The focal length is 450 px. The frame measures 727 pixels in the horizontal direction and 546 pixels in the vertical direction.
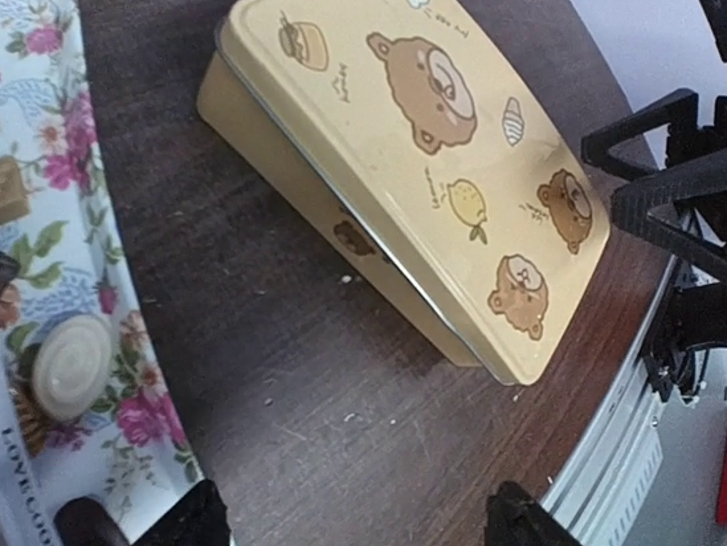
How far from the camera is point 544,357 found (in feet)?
0.60

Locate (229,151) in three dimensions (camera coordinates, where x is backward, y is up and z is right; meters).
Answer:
(-0.180, 0.052, -0.057)

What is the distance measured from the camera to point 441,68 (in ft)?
0.57

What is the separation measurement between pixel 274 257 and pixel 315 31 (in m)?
0.09

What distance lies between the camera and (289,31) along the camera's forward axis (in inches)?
5.23

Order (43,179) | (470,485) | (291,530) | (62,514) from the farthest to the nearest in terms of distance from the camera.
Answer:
(470,485) > (291,530) > (43,179) > (62,514)

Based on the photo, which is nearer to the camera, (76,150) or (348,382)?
(76,150)

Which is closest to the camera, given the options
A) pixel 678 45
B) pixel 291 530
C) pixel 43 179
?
pixel 43 179

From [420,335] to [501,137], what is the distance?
0.332ft

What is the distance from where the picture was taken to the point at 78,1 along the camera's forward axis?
150 millimetres

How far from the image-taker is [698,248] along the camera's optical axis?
0.493 feet

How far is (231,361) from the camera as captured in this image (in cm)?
16.5

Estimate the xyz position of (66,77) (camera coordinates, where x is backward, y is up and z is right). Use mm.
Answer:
(-137, 77, -116)

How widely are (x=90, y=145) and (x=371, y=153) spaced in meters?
0.10

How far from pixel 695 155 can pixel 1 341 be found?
331 millimetres

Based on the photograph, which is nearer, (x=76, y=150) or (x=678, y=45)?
(x=76, y=150)

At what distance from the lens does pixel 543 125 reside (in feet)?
0.68

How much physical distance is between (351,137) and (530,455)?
8.40 inches

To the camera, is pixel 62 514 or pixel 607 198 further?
pixel 607 198

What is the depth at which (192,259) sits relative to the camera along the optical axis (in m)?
0.16

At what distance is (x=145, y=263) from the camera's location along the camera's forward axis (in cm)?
15.3

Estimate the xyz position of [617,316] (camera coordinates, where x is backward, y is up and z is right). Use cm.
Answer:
(-32.9, -3.5, 21.1)

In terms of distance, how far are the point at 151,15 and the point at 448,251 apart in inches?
6.78
